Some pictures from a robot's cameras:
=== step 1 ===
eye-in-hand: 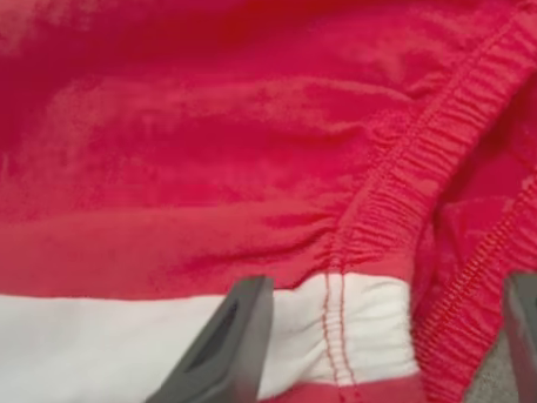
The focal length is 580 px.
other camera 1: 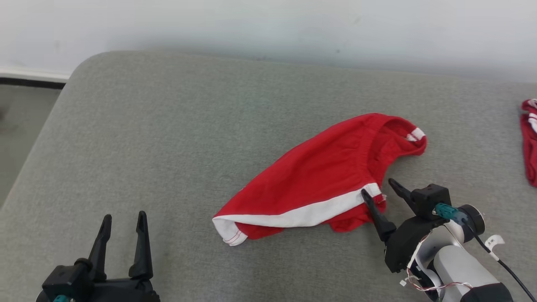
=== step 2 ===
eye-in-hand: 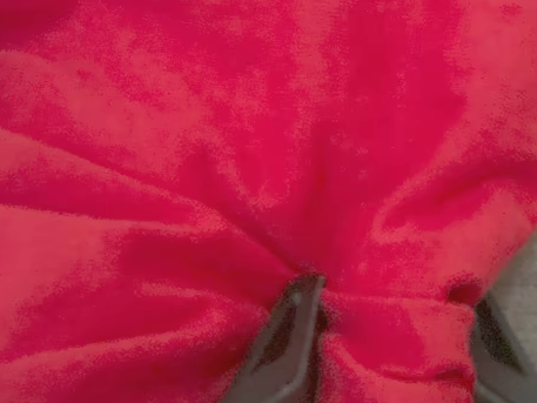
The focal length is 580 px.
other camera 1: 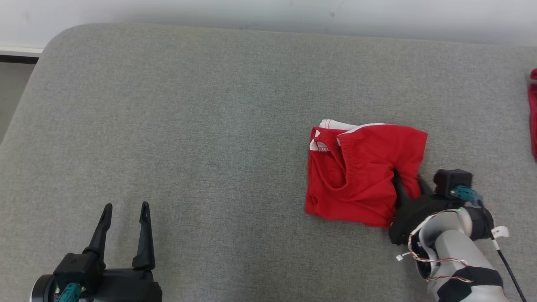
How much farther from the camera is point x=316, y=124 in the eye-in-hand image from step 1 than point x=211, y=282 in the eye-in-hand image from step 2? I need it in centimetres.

5.9 cm.

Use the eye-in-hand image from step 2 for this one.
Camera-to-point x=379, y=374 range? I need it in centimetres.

8.2 cm.

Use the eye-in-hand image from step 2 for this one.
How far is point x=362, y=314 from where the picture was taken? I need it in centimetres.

9.0 cm.

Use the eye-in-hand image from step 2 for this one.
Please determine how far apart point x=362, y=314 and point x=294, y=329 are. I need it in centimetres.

1.2 cm.

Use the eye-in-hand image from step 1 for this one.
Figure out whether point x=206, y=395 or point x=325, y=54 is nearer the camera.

Point x=206, y=395.

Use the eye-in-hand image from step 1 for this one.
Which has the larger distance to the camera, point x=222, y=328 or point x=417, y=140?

Point x=417, y=140.

